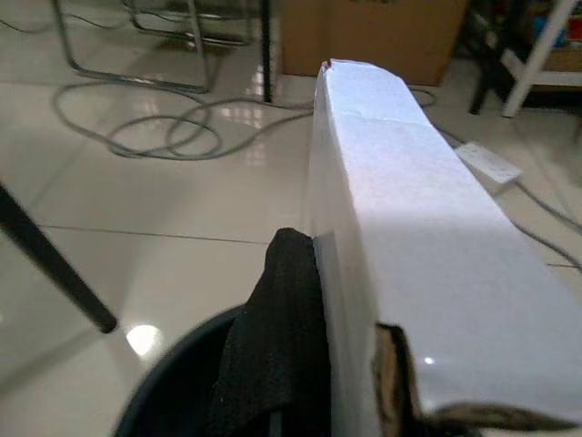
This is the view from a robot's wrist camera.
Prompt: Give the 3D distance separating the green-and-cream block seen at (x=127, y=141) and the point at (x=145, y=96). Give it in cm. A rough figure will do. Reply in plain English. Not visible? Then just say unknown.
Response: unknown

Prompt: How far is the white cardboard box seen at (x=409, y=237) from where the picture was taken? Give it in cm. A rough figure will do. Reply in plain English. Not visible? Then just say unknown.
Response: Roughly 6 centimetres.

